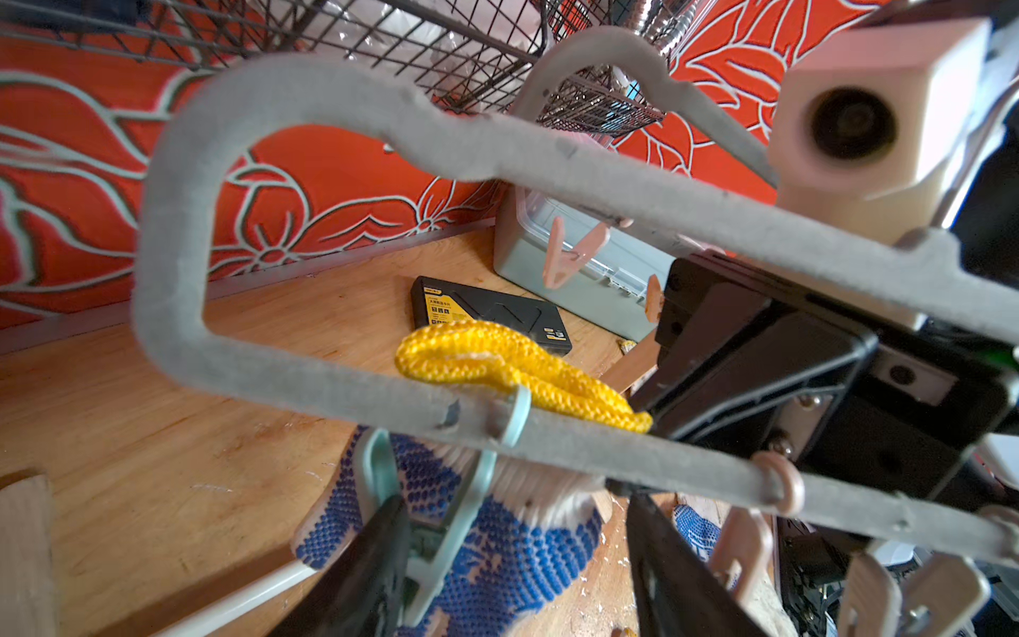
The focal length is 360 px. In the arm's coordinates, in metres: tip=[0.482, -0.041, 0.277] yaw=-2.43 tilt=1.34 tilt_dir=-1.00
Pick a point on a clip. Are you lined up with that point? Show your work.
Clip: at (460, 512)
Spot straight below the gripper: (486, 531)
Error right in the picture ≈ -0.013 m
Error up in the picture ≈ -0.001 m
Picture right, in the arm's axes = (cos(yaw), sin(yaw)) = (cos(-2.43), sin(-2.43)) = (-0.757, -0.653)
Picture up, in the arm's axes = (-sin(yaw), cos(yaw)) = (0.653, -0.757)
Move = error right × picture right + error up × picture up = -0.013 × (-0.757, -0.653) + (-0.001) × (0.653, -0.757) = (0.009, 0.009) m
Target = tip + move = (0.482, -0.041) + (0.009, 0.009) = (0.491, -0.032) m
Length of the move = √(0.009² + 0.009²) = 0.013 m
Lined up (within 0.02 m)? 0.013 < 0.02, so yes
